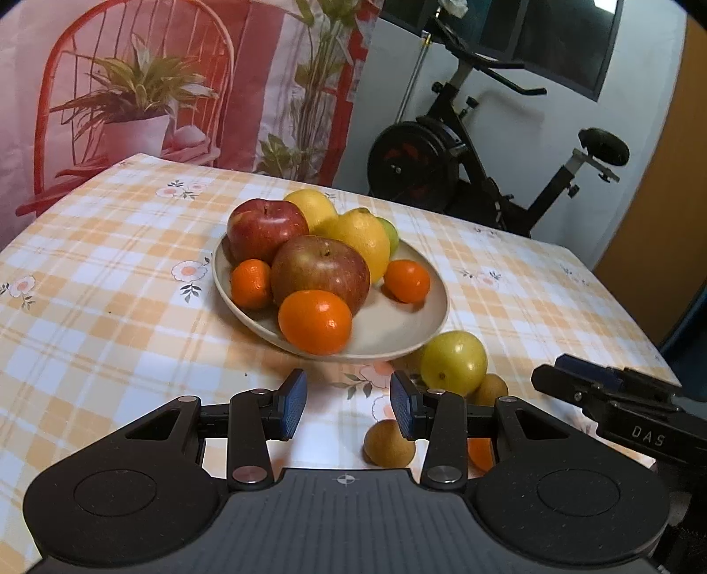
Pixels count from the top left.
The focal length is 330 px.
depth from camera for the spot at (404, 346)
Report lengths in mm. ~234 mm
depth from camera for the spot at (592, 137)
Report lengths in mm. ~748 mm
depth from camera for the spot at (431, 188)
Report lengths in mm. ~1333 mm
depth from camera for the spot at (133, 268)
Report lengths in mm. ~242 mm
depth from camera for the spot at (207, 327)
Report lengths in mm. ~219 mm
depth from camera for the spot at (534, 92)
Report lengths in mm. ~1030 mm
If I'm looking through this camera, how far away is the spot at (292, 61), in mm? ~652 mm
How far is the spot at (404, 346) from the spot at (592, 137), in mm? ~1066 mm
